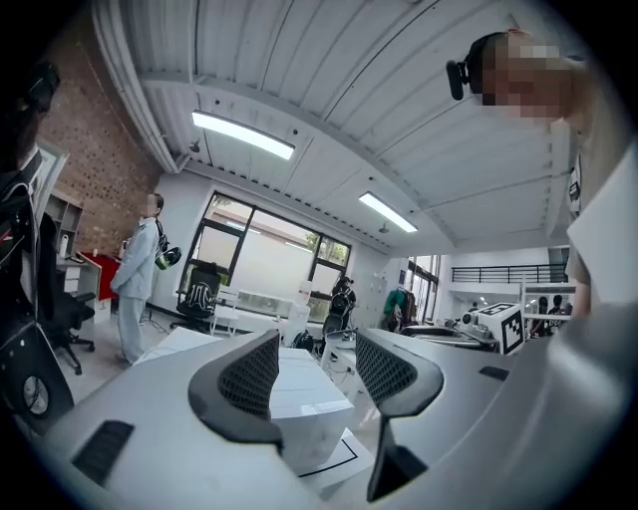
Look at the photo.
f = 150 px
how about pixel column 272, row 325, is it farther than 100 cm from the camera
Yes or no?
yes
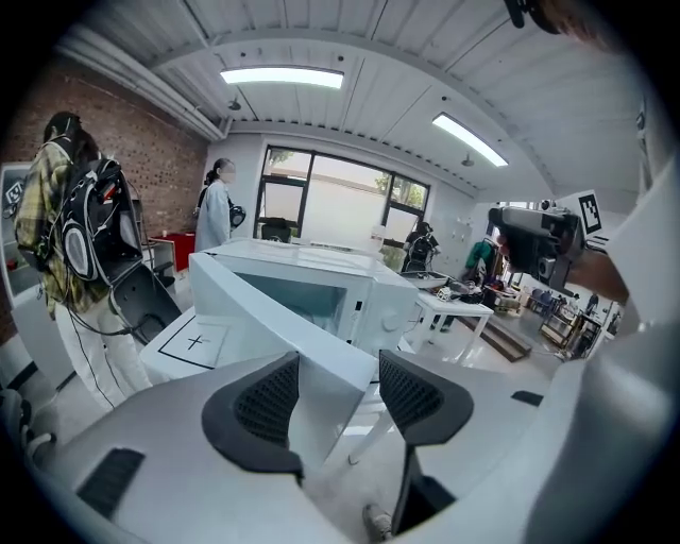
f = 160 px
how about pixel column 332, row 142, is it farther than 170 cm from the camera
Yes or no?
yes
